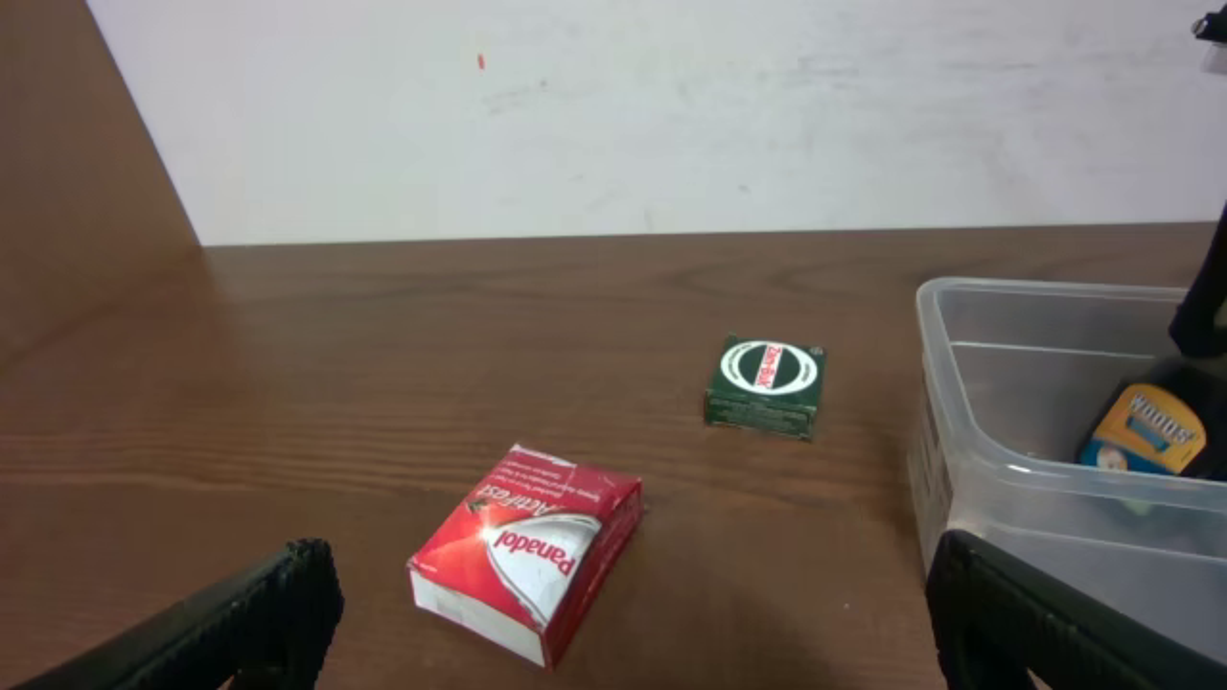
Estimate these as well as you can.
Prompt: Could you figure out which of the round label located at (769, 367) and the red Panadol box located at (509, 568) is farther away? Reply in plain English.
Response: Ranking the round label located at (769, 367) and the red Panadol box located at (509, 568) by depth, the farther comes out as the round label.

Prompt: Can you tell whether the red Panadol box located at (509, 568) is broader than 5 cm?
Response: Yes

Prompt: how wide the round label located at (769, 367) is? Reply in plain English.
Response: In reality, the round label located at (769, 367) is 5.6 cm wide.

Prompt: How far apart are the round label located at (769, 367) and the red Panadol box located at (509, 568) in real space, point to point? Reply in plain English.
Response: The 3D distance between the round label located at (769, 367) and the red Panadol box located at (509, 568) comes to 19.4 cm.

